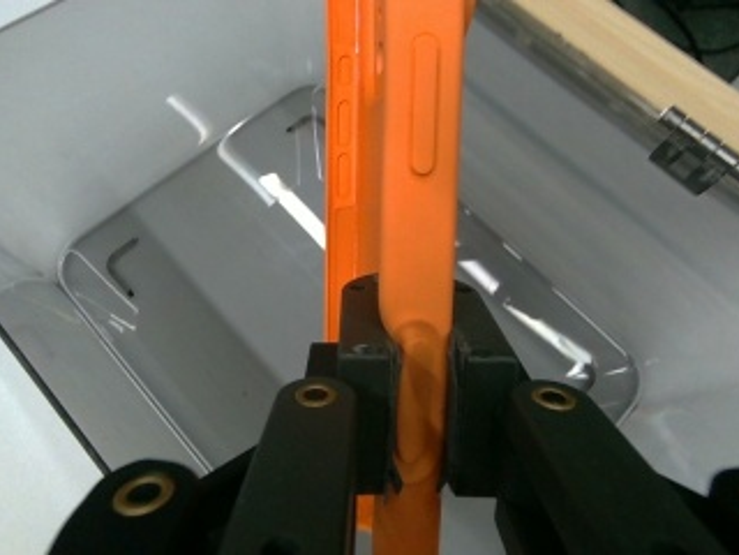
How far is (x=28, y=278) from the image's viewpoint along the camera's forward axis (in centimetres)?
21.8

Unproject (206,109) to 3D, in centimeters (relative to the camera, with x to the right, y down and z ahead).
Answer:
(-7.7, -8.0, 23.6)

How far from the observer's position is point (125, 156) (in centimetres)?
22.0

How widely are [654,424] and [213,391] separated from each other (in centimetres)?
18.8

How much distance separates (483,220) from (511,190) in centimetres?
2.4

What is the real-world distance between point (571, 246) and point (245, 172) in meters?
0.163

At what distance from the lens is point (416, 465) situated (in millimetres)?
77

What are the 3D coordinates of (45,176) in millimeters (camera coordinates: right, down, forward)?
(-126, -39, 191)

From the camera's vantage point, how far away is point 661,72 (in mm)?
319

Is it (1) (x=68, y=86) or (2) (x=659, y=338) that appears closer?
(1) (x=68, y=86)

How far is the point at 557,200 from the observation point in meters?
0.254

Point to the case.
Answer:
(409, 174)

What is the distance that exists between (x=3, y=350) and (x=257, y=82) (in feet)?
0.545

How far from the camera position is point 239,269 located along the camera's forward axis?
22.7cm

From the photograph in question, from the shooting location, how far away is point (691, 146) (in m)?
0.150

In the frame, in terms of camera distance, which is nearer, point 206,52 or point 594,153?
point 206,52

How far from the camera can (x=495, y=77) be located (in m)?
0.279

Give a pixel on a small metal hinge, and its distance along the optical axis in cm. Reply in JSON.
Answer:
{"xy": [703, 146], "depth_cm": 14.8}

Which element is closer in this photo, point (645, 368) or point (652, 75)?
point (645, 368)
